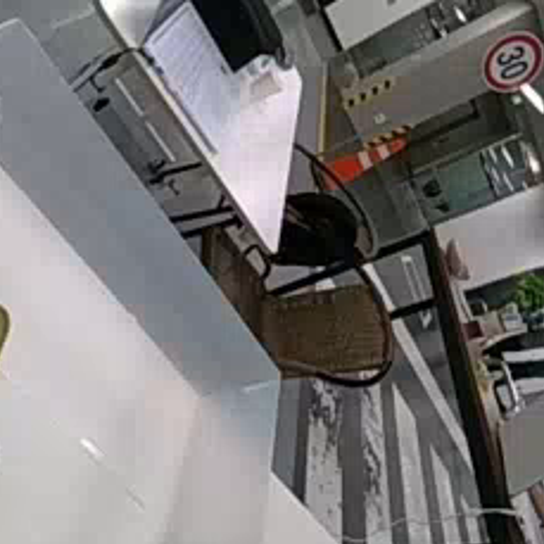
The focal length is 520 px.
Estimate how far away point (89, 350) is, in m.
0.382
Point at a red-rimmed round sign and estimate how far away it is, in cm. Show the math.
Location: (514, 62)
Edges: (483, 61), (542, 61)
Size in the image = 542 − 483 = 59 px
Actual size ≈ 44.0 cm
Depth = focal length × actual size ÷ size in the image = 520 × 44.0 ÷ 59 = 387.8 cm
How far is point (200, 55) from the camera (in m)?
1.097
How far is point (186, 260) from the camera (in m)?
0.387
